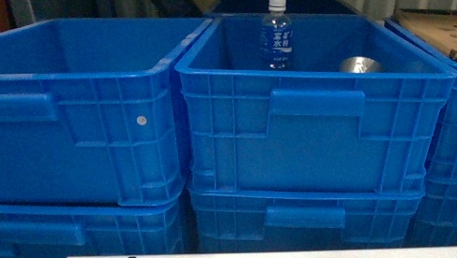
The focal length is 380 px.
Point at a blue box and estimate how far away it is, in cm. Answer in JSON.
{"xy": [313, 127], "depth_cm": 43.7}
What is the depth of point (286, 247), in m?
0.53
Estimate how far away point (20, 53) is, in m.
0.61
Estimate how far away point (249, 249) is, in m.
0.54
